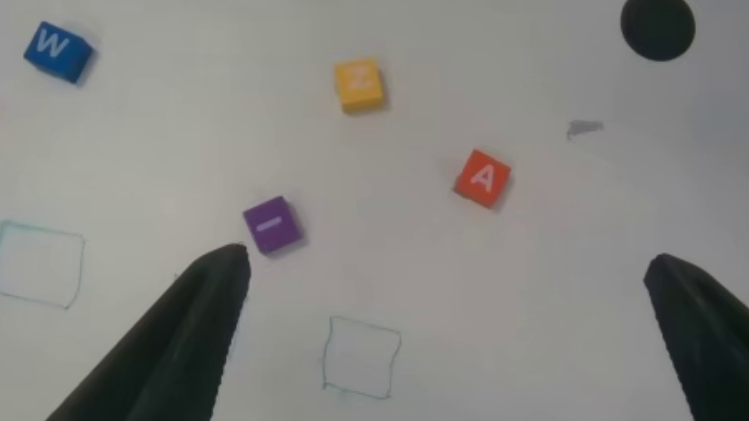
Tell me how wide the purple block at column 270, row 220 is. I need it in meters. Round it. 0.03
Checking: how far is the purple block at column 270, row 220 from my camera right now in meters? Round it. 0.36
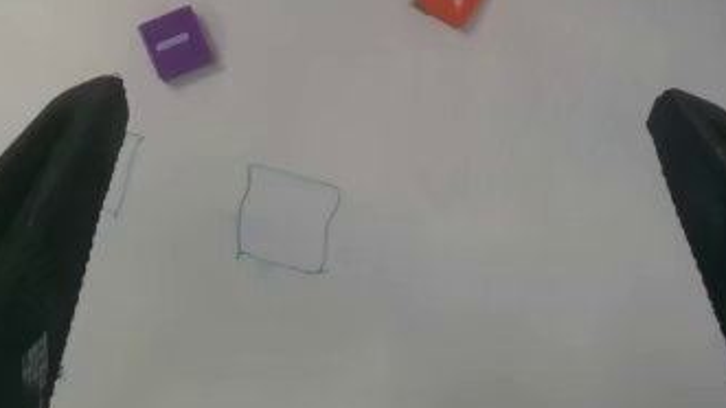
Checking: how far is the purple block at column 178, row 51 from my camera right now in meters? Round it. 0.37
